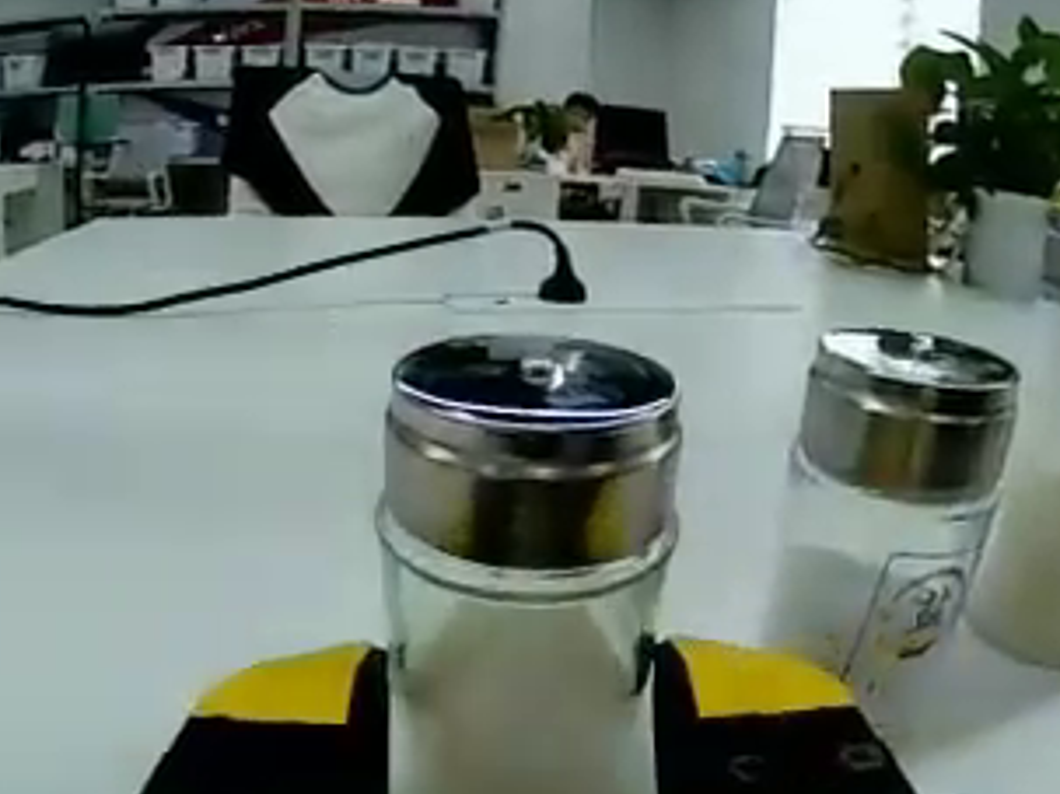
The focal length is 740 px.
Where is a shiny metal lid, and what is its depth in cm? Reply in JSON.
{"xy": [530, 445], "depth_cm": 9.3}
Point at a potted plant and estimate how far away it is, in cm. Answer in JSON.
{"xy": [1037, 131], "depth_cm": 72.2}
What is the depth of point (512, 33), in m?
4.954
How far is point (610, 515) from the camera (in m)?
0.096
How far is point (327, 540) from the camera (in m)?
0.214
